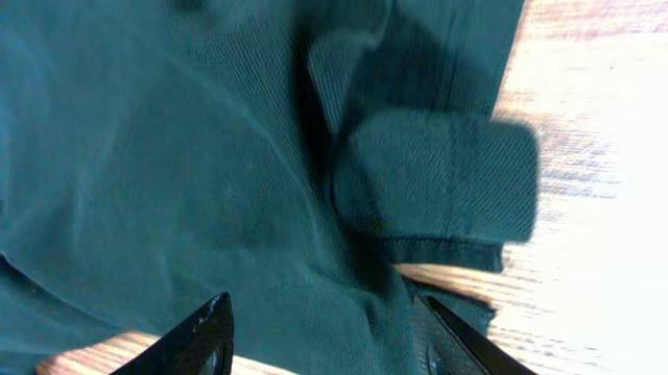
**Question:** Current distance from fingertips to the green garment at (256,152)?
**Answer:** Around 7.4 centimetres, I'd say.

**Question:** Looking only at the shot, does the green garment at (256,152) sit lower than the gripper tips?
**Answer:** No.

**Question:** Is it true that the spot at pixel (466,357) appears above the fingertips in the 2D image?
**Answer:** No.

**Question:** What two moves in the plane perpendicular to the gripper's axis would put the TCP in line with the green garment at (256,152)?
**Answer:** Move the gripper 3.1 centimetres to the left and 2.5 centimetres up.

